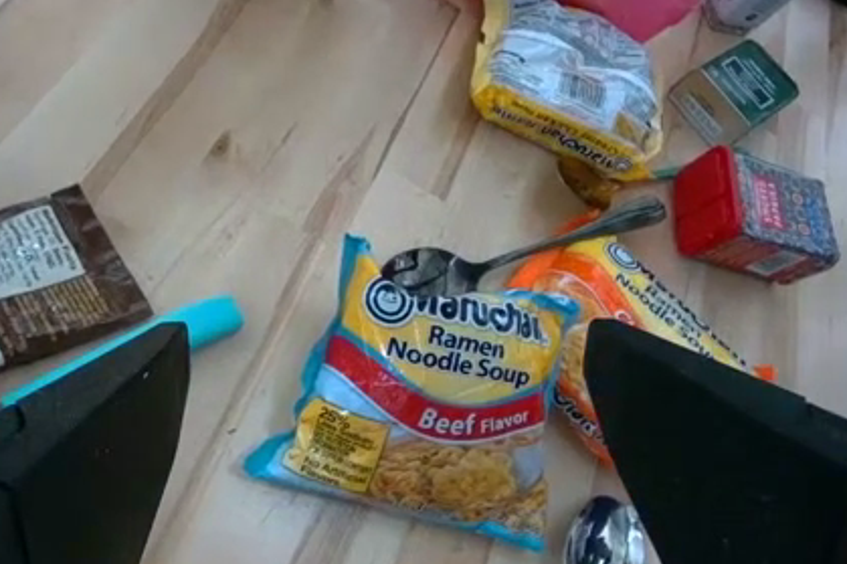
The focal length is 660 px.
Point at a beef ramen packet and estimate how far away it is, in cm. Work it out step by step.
Position in the image: (421, 409)
Edges: (393, 508), (450, 297)
Size in the image = √((450 − 393)² + (508 − 297)²) = 219 px
Physical size ≈ 9.7 cm
Depth = focal length × physical size ÷ size in the image = 660 × 9.7 ÷ 219 = 29.2 cm
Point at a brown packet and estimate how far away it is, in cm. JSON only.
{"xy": [13, 288], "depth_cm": 28.9}
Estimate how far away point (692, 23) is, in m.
0.537
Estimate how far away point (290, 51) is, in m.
0.403
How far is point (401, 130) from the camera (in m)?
0.402
